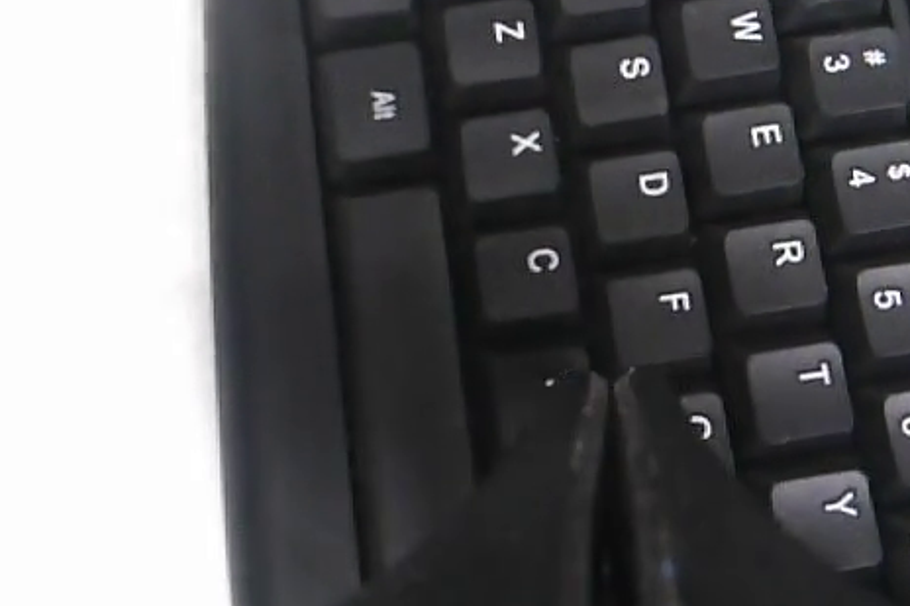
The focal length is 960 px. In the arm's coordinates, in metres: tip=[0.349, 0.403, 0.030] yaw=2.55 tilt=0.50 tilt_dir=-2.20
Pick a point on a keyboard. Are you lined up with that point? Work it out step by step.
Keyboard: pixel (697, 83)
Where the gripper would land: (600, 474)
Offset right in the picture ≈ 0.015 m
Offset up in the picture ≈ 0.061 m
Picture right, in the arm's axes = (cos(yaw), sin(yaw)) = (cos(2.55), sin(2.55)) = (-0.830, 0.558)
Picture up, in the arm's axes = (-sin(yaw), cos(yaw)) = (-0.558, -0.830)
Move = offset right × picture right + offset up × picture up = 0.015 × (-0.830, 0.558) + 0.061 × (-0.558, -0.830) = (-0.046, -0.042) m
New position = tip + move = (0.349, 0.403) + (-0.046, -0.042) = (0.303, 0.361) m
Length of the move = √((-0.046)² + (-0.042)²) = 0.062 m
Lined up (within 0.02 m)? 0.062 ≥ 0.02, so no
